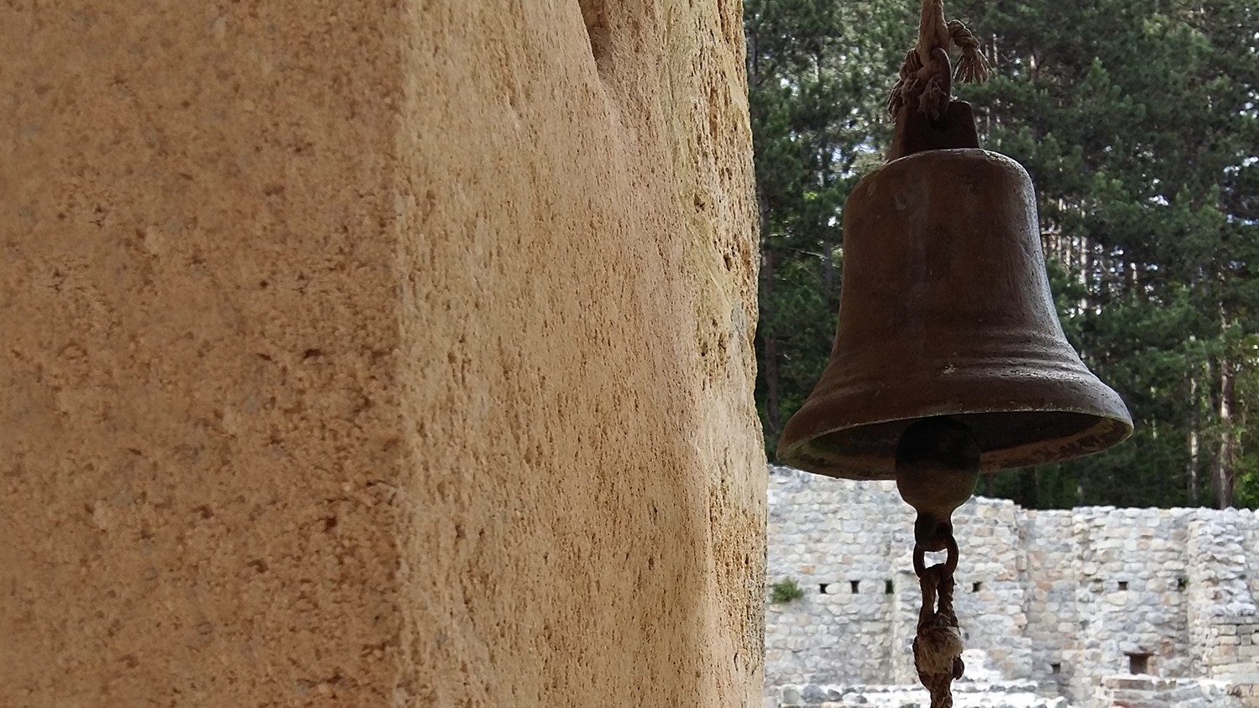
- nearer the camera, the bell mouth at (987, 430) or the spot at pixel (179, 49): spot at pixel (179, 49)
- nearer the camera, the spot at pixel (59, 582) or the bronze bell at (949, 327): spot at pixel (59, 582)
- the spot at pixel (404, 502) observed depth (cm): 57.6
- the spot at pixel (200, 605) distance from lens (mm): 574
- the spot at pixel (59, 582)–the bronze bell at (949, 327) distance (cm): 51.0
